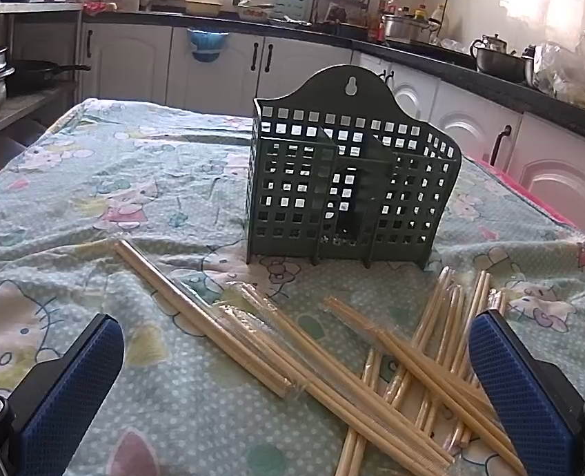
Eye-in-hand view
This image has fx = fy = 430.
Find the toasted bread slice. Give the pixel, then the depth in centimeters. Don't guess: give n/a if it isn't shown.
n/a
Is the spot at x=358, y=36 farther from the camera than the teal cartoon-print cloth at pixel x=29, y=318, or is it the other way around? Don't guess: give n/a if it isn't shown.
The spot at x=358, y=36.
